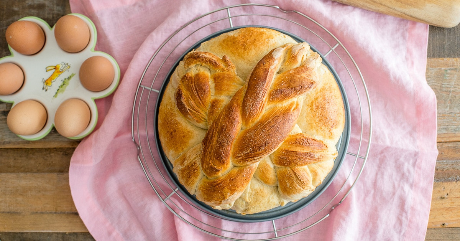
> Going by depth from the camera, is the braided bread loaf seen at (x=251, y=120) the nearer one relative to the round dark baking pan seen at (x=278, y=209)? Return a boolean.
True
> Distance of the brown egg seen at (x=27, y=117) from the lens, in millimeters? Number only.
482
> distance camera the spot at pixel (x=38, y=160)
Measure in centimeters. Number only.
53.0
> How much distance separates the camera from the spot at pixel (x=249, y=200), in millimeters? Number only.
406
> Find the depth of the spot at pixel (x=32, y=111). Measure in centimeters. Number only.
48.7
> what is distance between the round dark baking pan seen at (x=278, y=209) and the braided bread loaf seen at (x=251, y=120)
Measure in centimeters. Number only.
13.2
